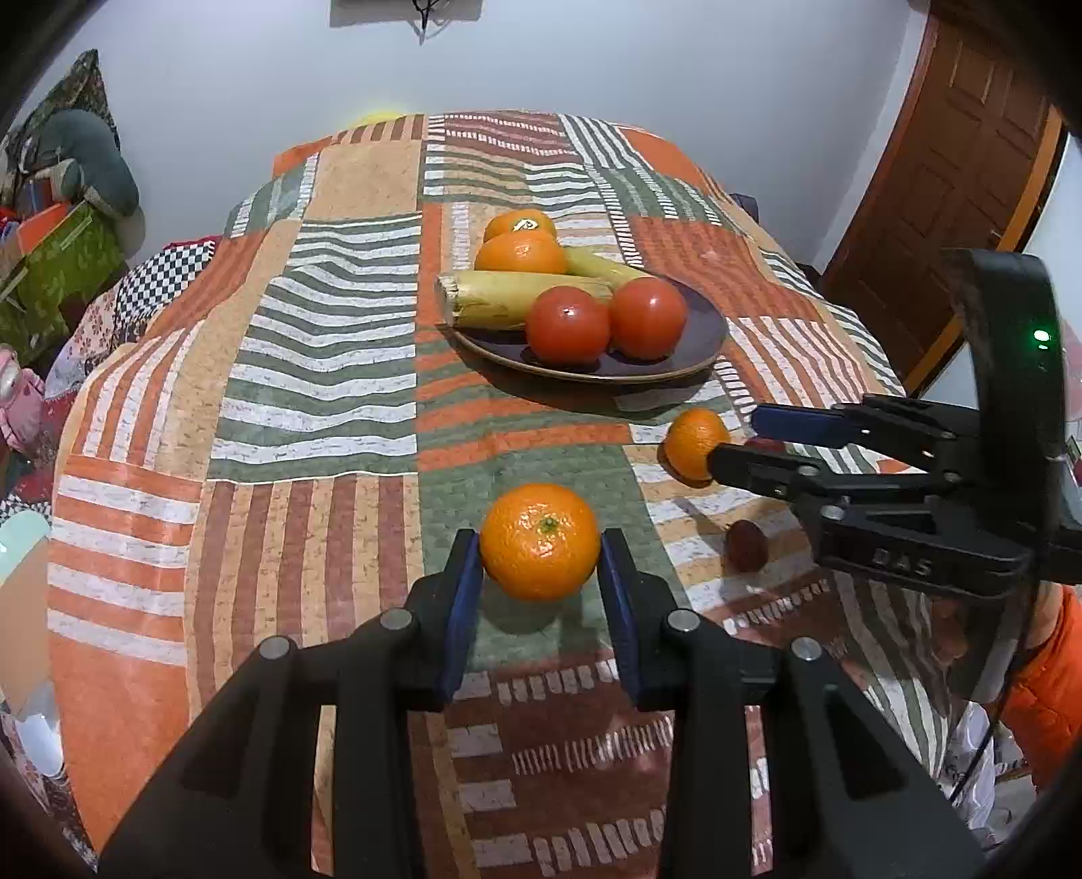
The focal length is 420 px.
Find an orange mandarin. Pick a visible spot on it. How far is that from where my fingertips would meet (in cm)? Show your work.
Where the fingertips would meet: at (541, 544), depth ≈ 13.1 cm
Orange mandarin: at (539, 541), depth ≈ 10.4 cm
Forward = object depth − fingertip depth = 10.4 − 13.1 = -2.7 cm
Right of the fingertips ≈ 0.0 cm
Down from the fingertips ≈ -0.8 cm
Distance = √(forward² + right² + down²) = √((-2.7)² + 0.0² + (-0.8)²) = 2.8 cm
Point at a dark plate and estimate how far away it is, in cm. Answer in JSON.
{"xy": [704, 339], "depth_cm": 26.4}
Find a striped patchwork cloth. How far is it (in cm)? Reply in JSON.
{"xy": [325, 379], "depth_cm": 23.7}
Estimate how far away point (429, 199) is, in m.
0.36
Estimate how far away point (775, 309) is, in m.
0.33
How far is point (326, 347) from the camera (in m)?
0.25
